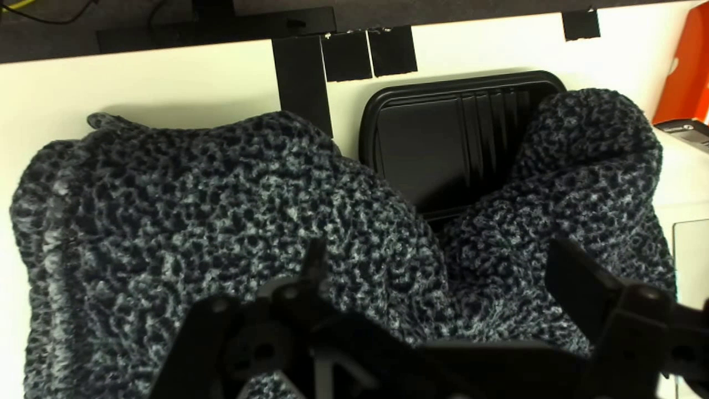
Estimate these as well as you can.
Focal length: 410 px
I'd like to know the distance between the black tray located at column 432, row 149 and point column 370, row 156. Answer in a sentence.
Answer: As the crow flies, the black tray located at column 432, row 149 to point column 370, row 156 is 3.3 inches.
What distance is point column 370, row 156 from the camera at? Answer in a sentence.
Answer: From the viewpoint of this photo, point column 370, row 156 is 16.0 inches away.
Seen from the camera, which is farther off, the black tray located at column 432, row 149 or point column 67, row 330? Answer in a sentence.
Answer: Of the black tray located at column 432, row 149 and point column 67, row 330, the more remote from the camera is the black tray located at column 432, row 149.
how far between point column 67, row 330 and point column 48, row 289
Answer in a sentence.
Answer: Point column 48, row 289 lies at a distance from point column 67, row 330 of about 1.4 inches.
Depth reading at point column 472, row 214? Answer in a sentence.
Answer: Point column 472, row 214 appears at a camera distance of 15.2 inches.
